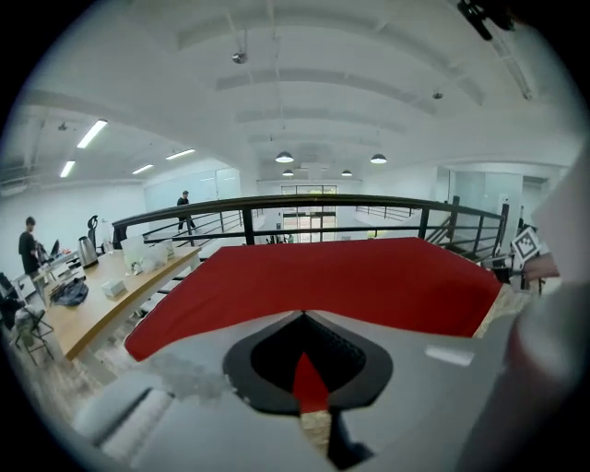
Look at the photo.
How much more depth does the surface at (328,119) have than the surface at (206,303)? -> 10.6 ft
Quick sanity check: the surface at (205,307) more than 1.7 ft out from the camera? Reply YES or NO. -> NO
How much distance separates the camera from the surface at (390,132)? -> 11.9 ft
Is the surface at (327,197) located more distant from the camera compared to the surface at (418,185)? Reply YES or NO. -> NO
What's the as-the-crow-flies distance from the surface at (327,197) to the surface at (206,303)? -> 2.7 ft
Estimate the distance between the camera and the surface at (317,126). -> 12.9 ft
